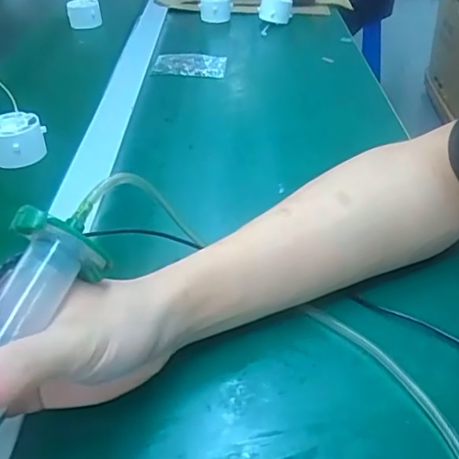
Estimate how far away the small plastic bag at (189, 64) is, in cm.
73.3
